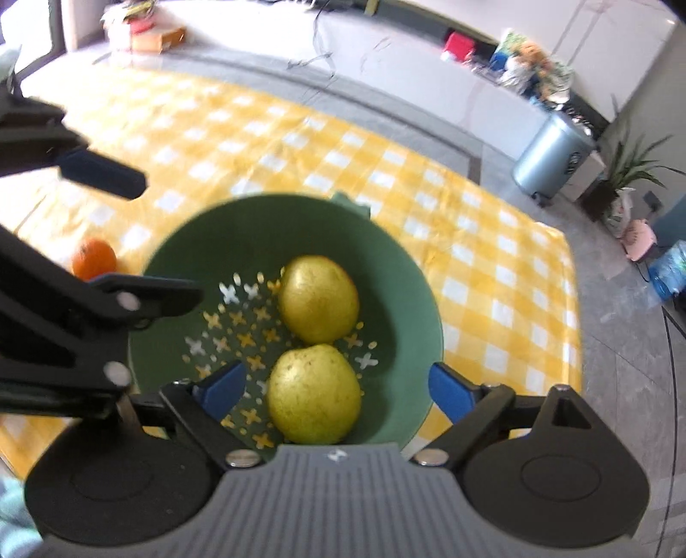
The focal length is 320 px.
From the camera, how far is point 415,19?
3.946 feet

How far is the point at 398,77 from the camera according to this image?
129.3cm

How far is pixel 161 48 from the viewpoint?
1289mm

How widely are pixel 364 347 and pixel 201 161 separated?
28.1 cm

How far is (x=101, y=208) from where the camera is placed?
275mm

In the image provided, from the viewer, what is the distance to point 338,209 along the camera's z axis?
234 mm

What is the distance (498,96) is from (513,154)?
31.4cm

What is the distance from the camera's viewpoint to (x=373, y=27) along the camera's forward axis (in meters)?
1.18

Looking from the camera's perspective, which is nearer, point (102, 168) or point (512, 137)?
point (102, 168)

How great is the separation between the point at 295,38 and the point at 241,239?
5.338 ft

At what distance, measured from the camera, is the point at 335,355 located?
0.20 meters

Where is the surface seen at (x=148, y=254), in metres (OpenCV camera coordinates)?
(-0.179, -0.033, 0.264)

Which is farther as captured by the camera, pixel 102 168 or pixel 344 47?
pixel 344 47

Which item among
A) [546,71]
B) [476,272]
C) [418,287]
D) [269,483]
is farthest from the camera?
[546,71]

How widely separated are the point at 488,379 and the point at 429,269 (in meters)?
0.13

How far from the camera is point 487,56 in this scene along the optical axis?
3.984ft

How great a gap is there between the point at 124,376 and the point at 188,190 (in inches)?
11.54

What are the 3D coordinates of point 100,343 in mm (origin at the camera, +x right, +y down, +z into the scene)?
(-65, 15, 69)

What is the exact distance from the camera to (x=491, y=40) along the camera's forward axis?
1129 mm

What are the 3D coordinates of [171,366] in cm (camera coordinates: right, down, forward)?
(-11.5, 5.3, 19.5)

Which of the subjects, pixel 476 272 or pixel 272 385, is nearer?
pixel 272 385

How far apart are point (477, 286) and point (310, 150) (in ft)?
0.86

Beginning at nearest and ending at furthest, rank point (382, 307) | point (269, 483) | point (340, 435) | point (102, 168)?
point (269, 483), point (102, 168), point (340, 435), point (382, 307)
